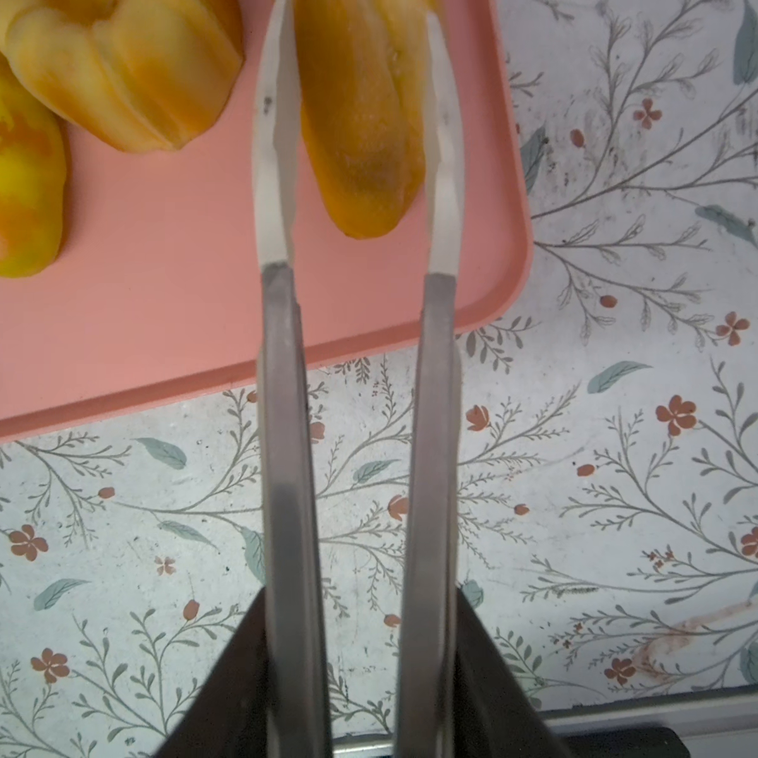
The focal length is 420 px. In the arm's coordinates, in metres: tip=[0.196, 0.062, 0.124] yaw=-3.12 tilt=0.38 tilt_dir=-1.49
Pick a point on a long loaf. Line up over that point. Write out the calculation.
Long loaf: pixel (358, 131)
Spot straight below the gripper: (364, 456)
Gap right in the picture ≈ 0.000 m
Gap up in the picture ≈ 0.124 m
Picture right, in the arm's axes = (cos(yaw), sin(yaw)) = (cos(-3.12), sin(-3.12)) = (-1.000, -0.022)
Picture up, in the arm's axes = (-sin(yaw), cos(yaw)) = (0.022, -1.000)
Move = gap right * picture right + gap up * picture up = 0.000 * (-1.000, -0.022) + 0.124 * (0.022, -1.000) = (0.003, -0.124) m
Target = tip + move = (0.196, 0.062) + (0.003, -0.124) = (0.199, -0.062) m
Length of the move = sqrt(0.003^2 + (-0.124)^2) = 0.124 m
Lined up before the move (within 0.02 m)? 0.124 >= 0.02, so no
